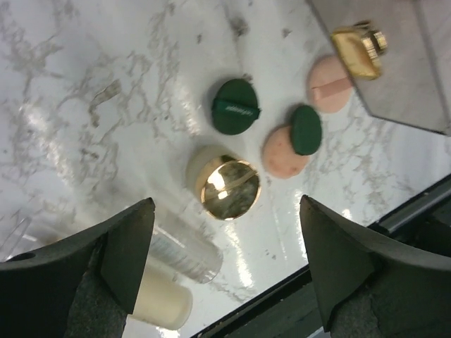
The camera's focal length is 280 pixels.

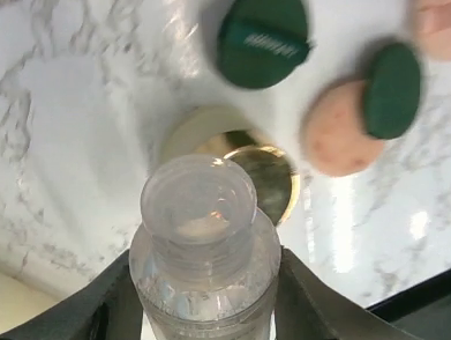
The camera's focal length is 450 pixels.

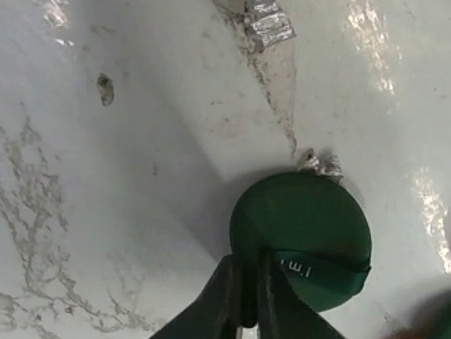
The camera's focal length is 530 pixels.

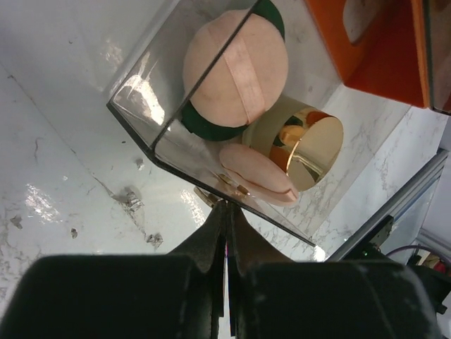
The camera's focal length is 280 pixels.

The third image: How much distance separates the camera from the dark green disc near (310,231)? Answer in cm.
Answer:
The dark green disc near (310,231) sits about 13.7 centimeters away.
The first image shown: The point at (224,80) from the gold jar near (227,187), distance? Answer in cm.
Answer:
Roughly 9.6 centimeters in a straight line.
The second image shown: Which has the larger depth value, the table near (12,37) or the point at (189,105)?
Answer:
The more distant is the point at (189,105).
